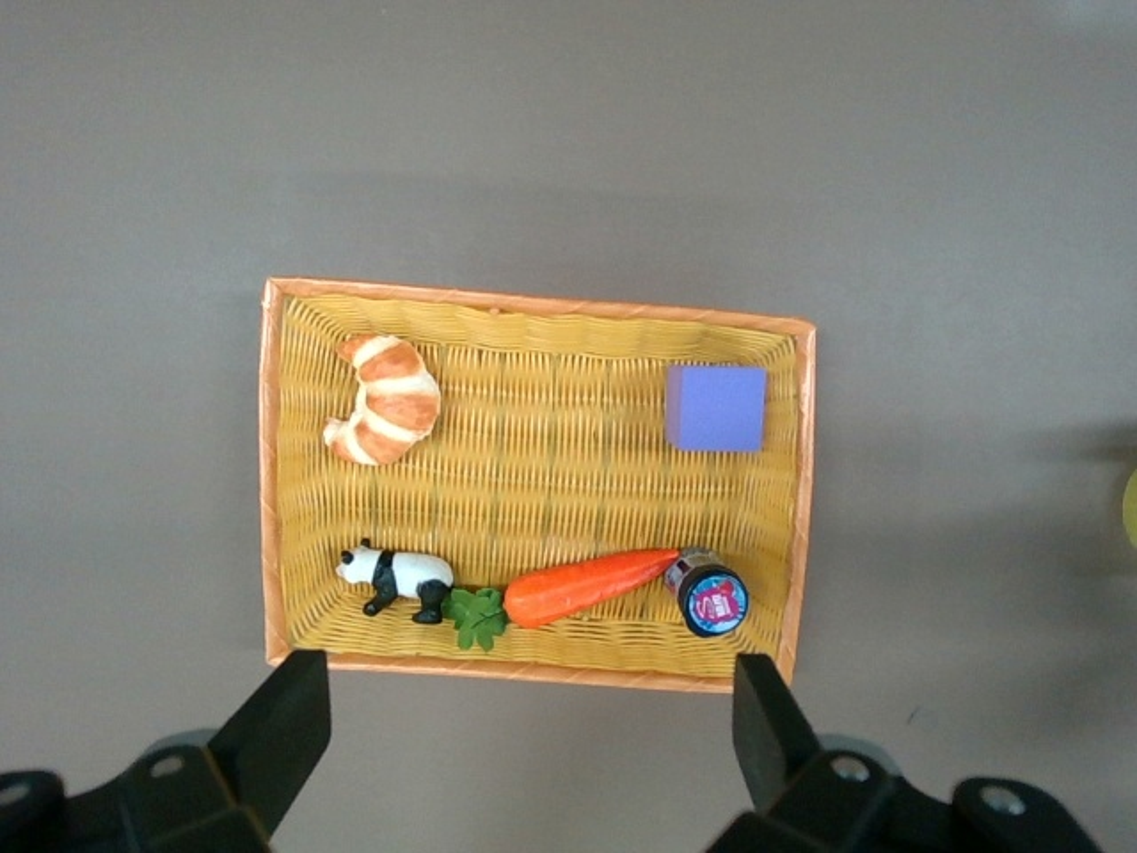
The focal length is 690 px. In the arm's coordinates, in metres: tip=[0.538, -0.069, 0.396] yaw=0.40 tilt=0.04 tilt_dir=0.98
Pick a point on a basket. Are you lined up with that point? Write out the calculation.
Basket: at (546, 466)
Where the gripper would land: (544, 480)
Gap right in the picture ≈ 0.002 m
Gap up in the picture ≈ 0.011 m
Picture right, in the arm's axes = (cos(yaw), sin(yaw)) = (cos(0.40), sin(0.40)) = (0.921, 0.389)
Picture up, in the arm's axes = (-sin(yaw), cos(yaw)) = (-0.389, 0.921)
Move = gap right × picture right + gap up × picture up = 0.002 × (0.921, 0.389) + 0.011 × (-0.389, 0.921) = (-0.002, 0.011) m
Goal = tip + move = (0.538, -0.069) + (-0.002, 0.011) = (0.536, -0.058) m
Length of the move = √((-0.002)² + 0.011²) = 0.011 m
Lined up (within 0.02 m)? 0.011 < 0.02, so yes
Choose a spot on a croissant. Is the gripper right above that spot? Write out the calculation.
Croissant: at (397, 398)
Where the gripper would land: (544, 480)
Gap right in the picture ≈ -0.105 m
Gap up in the picture ≈ 0.068 m
Picture right, in the arm's axes = (cos(yaw), sin(yaw)) = (cos(0.40), sin(0.40)) = (0.921, 0.389)
Picture up, in the arm's axes = (-sin(yaw), cos(yaw)) = (-0.389, 0.921)
Move = gap right × picture right + gap up × picture up = -0.105 × (0.921, 0.389) + 0.068 × (-0.389, 0.921) = (-0.123, 0.022) m
Goal = tip + move = (0.538, -0.069) + (-0.123, 0.022) = (0.415, -0.047) m
Length of the move = √((-0.123)² + 0.022²) = 0.125 m
Lined up (within 0.02 m)? 0.125 ≥ 0.02, so no
